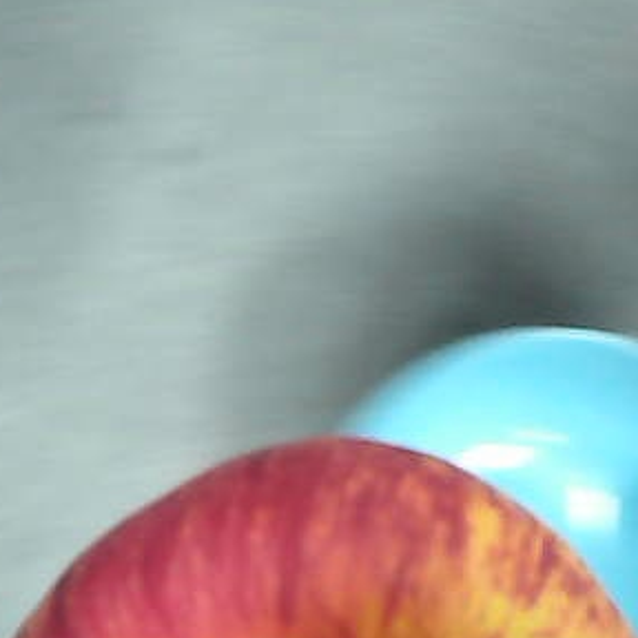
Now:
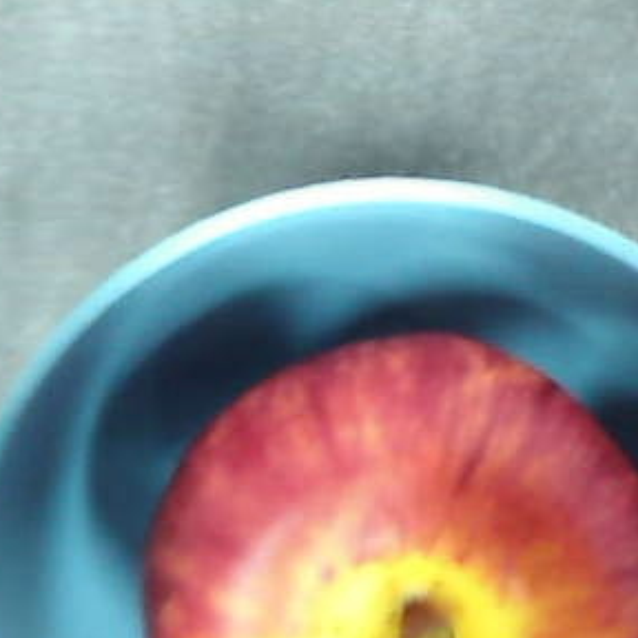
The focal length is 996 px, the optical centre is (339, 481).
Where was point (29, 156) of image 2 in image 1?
[348, 226]
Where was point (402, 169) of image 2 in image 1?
[564, 312]
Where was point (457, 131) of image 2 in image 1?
[601, 302]
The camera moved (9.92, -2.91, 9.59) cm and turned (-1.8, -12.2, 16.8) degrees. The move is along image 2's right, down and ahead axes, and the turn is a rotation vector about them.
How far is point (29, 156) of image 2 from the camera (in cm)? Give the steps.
Match in image 1: (348, 226)
Lens distortion: small
With the camera's turn undone = (348, 226) rotated by (1.8, 12.2, -16.8) degrees = (480, 165)
Parallax in x = 480 − 29 = 451 px
Pixels from centre = 480 − 339 = 141 px
Depth = (focal length × move right − pixels from centre × move ahead) / parallax = (996 × 9.92 − 141 × 9.59) / 451 = (9880.32 − 1352.19) / 451 = 8528.13 / 451 = 18.9 cm
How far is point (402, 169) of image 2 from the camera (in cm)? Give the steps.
Match in image 1: (564, 312)
Lens distortion: small
With the camera's turn undone = (564, 312) rotated by (1.8, 12.2, -16.8) degrees = (731, 172)
Parallax in x = 731 − 402 = 329 px
Pixels from centre = 731 − 339 = 392 px
Depth = (focal length × move right − pixels from centre × move ahead) / parallax = (996 × 9.92 − 392 × 9.59) / 329 = (9880.32 − 3759.28) / 329 = 6121.04 / 329 = 18.6 cm
